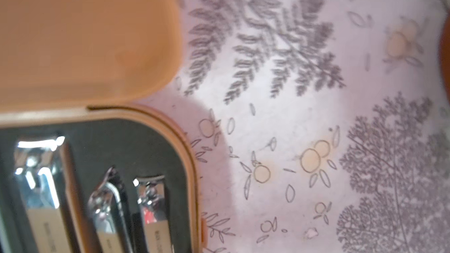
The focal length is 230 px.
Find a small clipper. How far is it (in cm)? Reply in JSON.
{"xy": [151, 189], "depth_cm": 9.9}
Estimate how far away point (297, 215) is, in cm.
11.4
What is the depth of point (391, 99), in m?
0.105
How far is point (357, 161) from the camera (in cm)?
11.0
